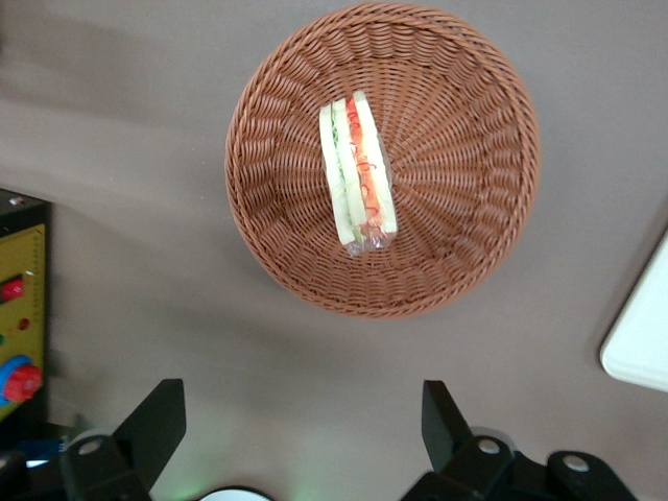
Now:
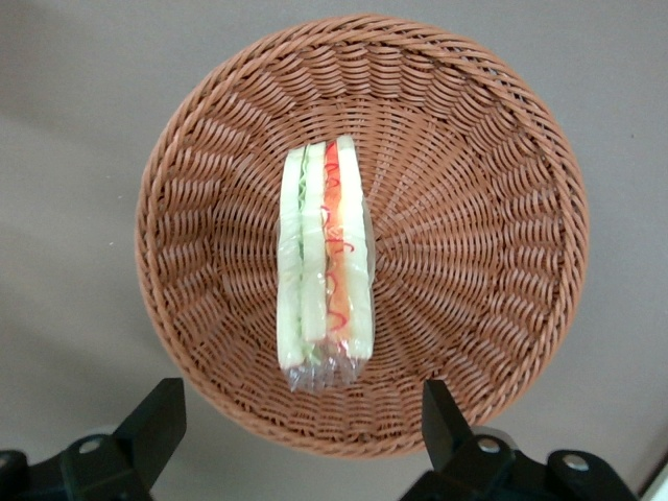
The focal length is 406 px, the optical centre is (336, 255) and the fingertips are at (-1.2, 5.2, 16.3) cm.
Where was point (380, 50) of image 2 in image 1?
[375, 26]
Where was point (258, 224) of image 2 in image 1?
[305, 165]
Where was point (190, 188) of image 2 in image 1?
[256, 146]
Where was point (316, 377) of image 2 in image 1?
[365, 249]
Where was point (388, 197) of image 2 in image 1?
[395, 130]
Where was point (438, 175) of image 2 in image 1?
[429, 108]
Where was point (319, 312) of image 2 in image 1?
[360, 208]
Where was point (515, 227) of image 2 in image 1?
[490, 137]
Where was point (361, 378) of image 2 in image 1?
[394, 266]
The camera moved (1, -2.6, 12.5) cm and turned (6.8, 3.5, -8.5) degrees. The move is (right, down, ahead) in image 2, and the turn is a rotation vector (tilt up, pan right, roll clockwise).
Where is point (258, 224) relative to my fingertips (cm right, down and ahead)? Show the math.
In image 1: (305, 165)
Lens distortion: small
With the camera's turn undone = (305, 165) rotated by (-6.8, -3.5, 8.5) degrees = (291, 209)
Shift in x = 291 - 258 = 33 px
Pixels from centre = 291 - 336 = -45 px
Depth = (focal length * move right - pixels from centre * move ahead) / shift = (406 * 1 - (-45) * 12.5) / 33 = (406 - (-562.5)) / 33 = 968.5 / 33 = 29.3 cm
Right of the camera = (x - centre x) * depth / focal length = (258 - 336) * 29.3 / 406 = -5.6 cm
Down from the camera = (y - centre y) * depth / focal length = (224 - 255) * 29.3 / 406 = -2.2 cm
Offset = (right, down, depth) - fingertips = (-5.6, -2.2, 29.3) - (-1.2, 5.2, 16.3) = (-4.4, -7.4, 13.0) cm
Between the fingers? no
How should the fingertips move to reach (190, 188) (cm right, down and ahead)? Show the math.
In image 1: (256, 146)
Lens distortion: small
With the camera's turn undone = (256, 146) rotated by (-6.8, -3.5, 8.5) degrees = (246, 183)
Shift in x = 246 - 190 = 56 px
Pixels from centre = 246 - 336 = -90 px
Depth = (focal length * move right - pixels from centre * move ahead) / shift = (406 * 1 - (-90) * 12.5) / 56 = (406 - (-1125)) / 56 = 1531 / 56 = 27.3 cm
Right of the camera = (x - centre x) * depth / focal length = (190 - 336) * 27.3 / 406 = -9.8 cm
Down from the camera = (y - centre y) * depth / focal length = (188 - 255) * 27.3 / 406 = -4.5 cm
Offset = (right, down, depth) - fingertips = (-9.8, -4.5, 27.3) - (-1.2, 5.2, 16.3) = (-8.6, -9.7, 11.0) cm
Between the fingers? no
